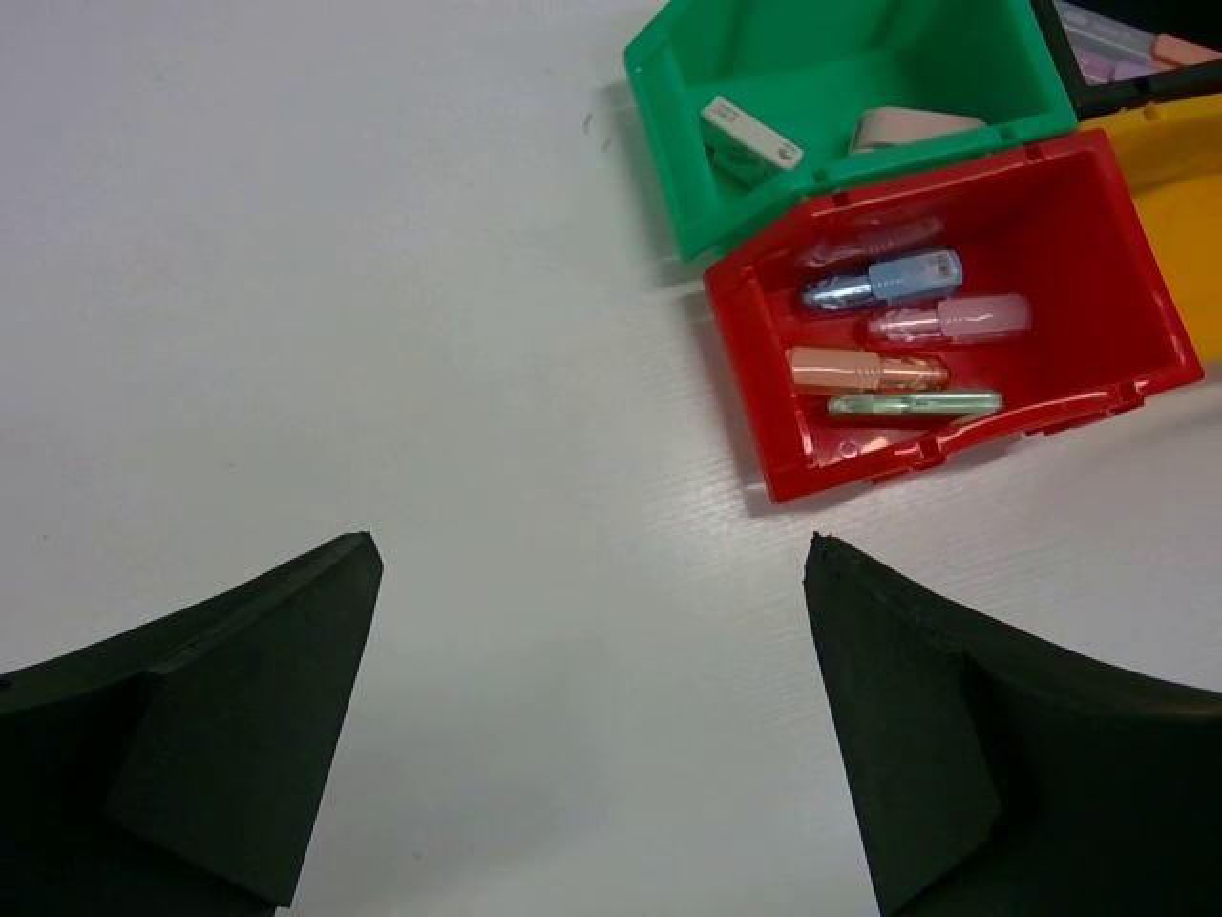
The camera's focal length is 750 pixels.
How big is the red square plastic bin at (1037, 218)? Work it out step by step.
True size ≈ 18.3 cm
Opposite edges: (736, 371), (1151, 255)
Apparent size = √((1151 − 736)² + (371 − 255)²) = 431 px
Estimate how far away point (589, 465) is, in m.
0.38
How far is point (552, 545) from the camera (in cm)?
36.8
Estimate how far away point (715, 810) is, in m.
0.35
